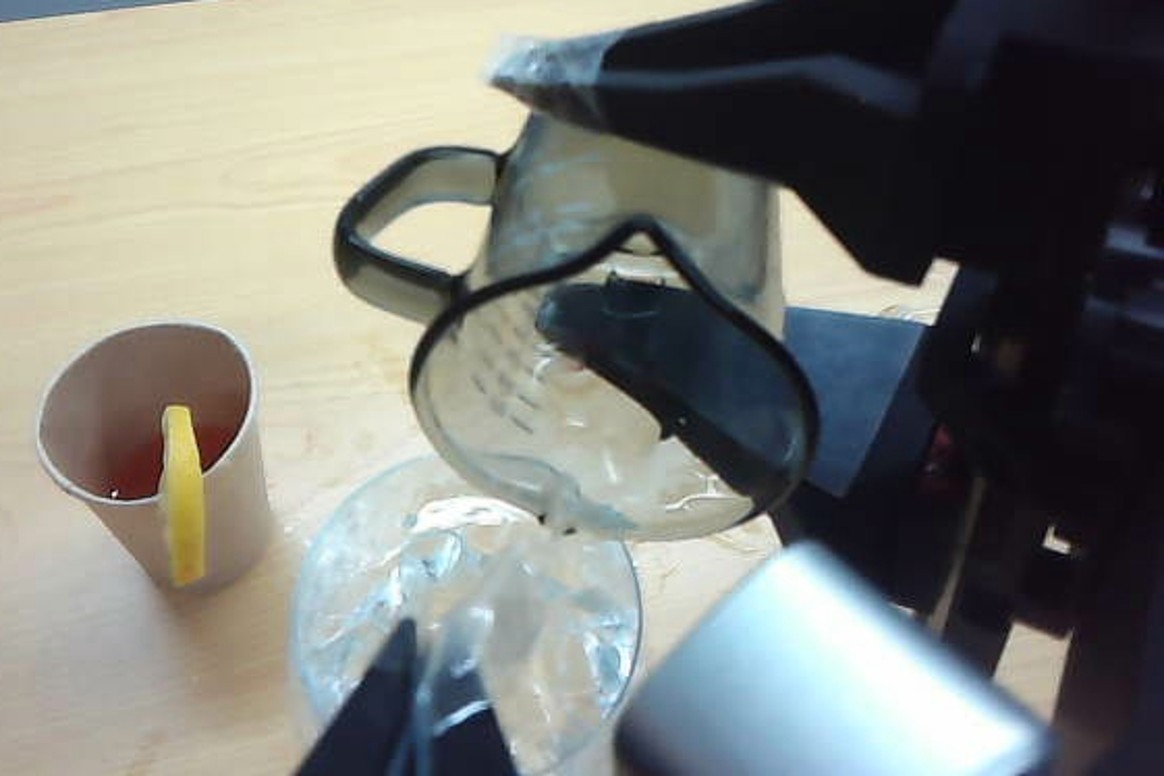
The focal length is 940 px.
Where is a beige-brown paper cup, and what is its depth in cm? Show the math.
Pixel: (106, 401)
Endpoints: (136, 325), (166, 585)
Apparent size = sqrt((166 - 136)^2 + (585 - 325)^2) = 262 px
Actual size ≈ 10.2 cm
Distance from the camera = focal length * actual size / apparent size = 940 * 10.2 / 262 = 36.6 cm
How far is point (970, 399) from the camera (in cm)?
13.3
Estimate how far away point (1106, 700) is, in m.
0.111
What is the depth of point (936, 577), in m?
0.165
